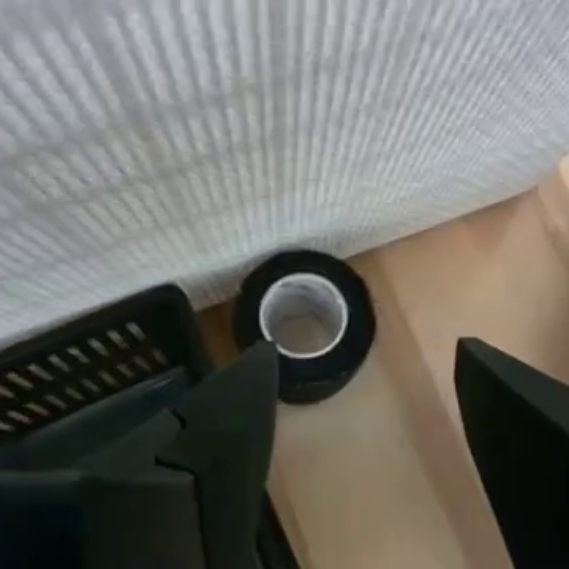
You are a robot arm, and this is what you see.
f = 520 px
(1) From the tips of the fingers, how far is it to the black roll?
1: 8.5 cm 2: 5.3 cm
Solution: 1
